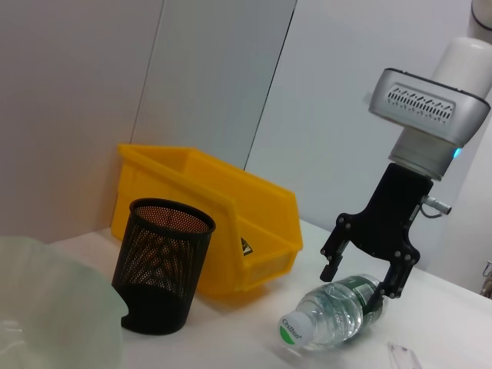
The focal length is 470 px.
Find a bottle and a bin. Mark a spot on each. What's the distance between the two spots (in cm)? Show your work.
Bottle: at (339, 312), depth ≈ 47.8 cm
Bin: at (223, 216), depth ≈ 49.0 cm
Difference across the image ≈ 15.3 cm
Depth difference = 49.0 − 47.8 = 1.2 cm
Total distance = √(difference across the image² + depth difference²) = √(15.3² + 1.2²) = 15.3 cm
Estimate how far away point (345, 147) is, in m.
0.899
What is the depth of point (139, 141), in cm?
62.0
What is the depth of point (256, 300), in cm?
55.2
